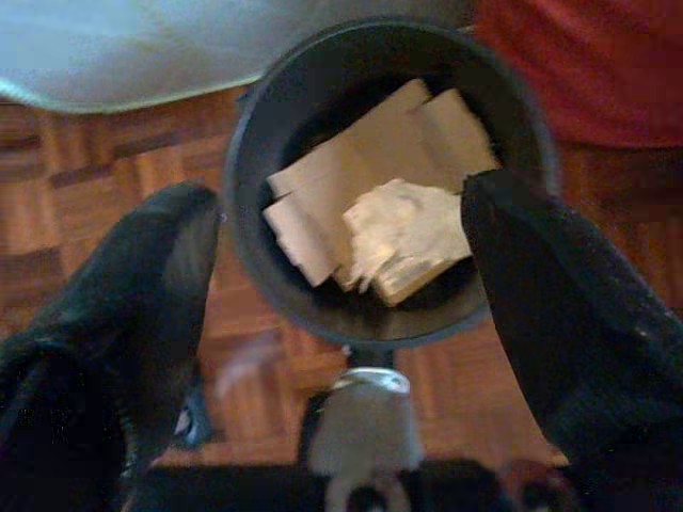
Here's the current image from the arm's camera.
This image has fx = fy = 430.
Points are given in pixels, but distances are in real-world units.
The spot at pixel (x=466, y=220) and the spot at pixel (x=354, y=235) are 37.8 cm apart.
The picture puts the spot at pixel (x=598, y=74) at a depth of 41.2 cm.
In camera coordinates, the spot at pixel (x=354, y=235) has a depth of 47.8 cm.
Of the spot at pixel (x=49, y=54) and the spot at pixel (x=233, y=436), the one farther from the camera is the spot at pixel (x=233, y=436).
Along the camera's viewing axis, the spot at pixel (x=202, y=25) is 50.0 cm out.
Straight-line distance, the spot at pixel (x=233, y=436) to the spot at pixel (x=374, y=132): 51.7 cm.
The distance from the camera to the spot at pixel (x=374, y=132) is 48.5 cm.
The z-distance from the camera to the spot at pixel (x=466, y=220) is 10.0 cm.
